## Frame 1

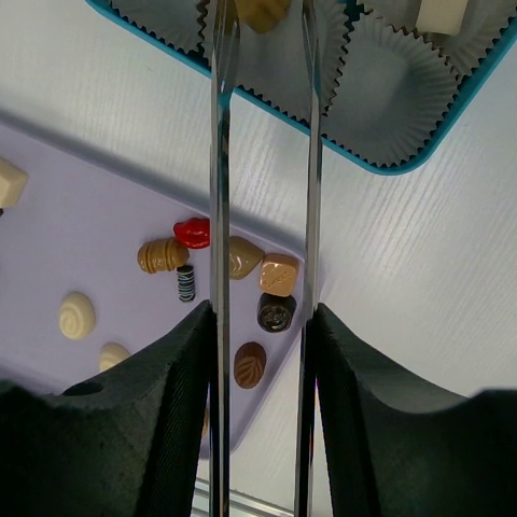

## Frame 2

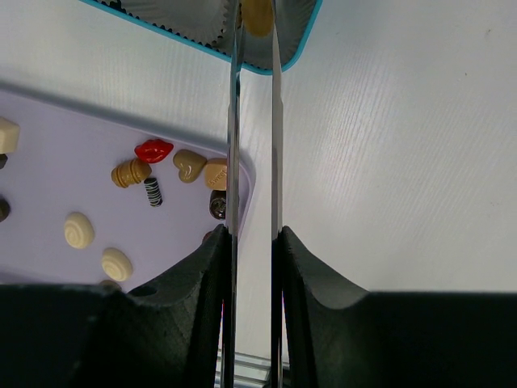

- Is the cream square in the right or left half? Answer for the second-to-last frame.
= left
